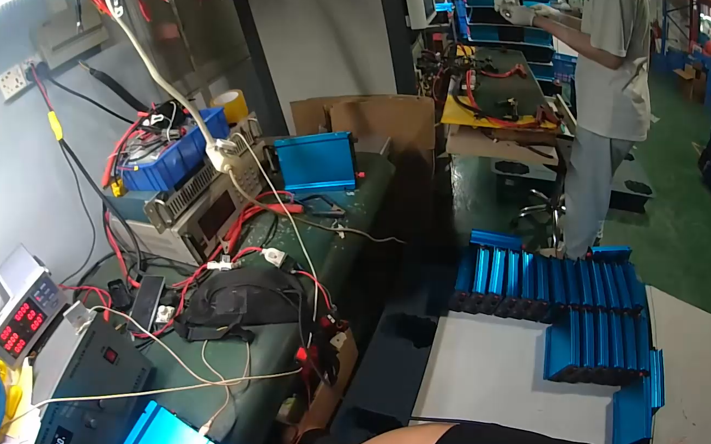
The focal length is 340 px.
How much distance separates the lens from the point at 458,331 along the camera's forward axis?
119.7 centimetres

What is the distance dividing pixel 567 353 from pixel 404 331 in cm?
64.8

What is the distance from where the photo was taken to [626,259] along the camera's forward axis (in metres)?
1.11

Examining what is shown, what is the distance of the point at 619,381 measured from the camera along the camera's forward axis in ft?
2.77

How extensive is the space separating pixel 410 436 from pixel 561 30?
1080 mm

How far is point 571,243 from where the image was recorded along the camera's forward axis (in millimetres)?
1300

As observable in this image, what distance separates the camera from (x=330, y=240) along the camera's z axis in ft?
2.73

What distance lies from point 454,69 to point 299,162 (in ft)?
3.24

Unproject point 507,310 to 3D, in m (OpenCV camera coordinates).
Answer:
(0.585, 0.326, 1.147)

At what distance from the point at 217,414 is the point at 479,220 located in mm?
1669

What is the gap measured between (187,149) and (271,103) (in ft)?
3.20

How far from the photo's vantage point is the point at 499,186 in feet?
6.37

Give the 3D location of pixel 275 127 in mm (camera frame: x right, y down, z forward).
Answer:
(-418, -508, 1690)

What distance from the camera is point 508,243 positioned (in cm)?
126.7

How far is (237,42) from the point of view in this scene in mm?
1417

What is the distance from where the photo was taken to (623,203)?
1761 millimetres

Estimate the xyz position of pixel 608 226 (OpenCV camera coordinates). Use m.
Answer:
(1.543, -0.004, 1.607)

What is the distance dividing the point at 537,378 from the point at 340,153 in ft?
3.31
